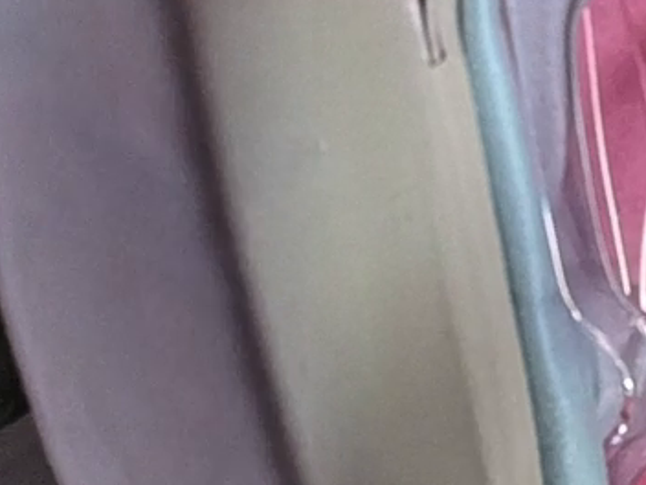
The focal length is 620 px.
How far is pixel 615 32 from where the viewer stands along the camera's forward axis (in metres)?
0.08

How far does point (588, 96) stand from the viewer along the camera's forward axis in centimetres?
8.1

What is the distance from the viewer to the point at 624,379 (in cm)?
8.5

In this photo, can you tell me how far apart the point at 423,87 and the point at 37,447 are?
12.0 centimetres

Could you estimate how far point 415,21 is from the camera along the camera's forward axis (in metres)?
0.09

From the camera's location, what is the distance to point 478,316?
0.288ft

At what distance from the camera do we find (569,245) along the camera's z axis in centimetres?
8.5

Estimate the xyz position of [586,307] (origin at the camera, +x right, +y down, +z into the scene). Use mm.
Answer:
(39, 9, 85)

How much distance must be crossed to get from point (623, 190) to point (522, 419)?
0.04 metres

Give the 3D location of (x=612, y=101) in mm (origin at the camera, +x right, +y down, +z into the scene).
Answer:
(40, -21, 80)

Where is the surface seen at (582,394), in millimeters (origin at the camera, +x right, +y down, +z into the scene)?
(39, 23, 86)

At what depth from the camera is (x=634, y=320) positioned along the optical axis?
83 mm

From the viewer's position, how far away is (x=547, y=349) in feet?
0.28

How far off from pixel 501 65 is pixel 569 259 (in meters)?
0.03

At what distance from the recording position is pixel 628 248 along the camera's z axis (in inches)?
3.23
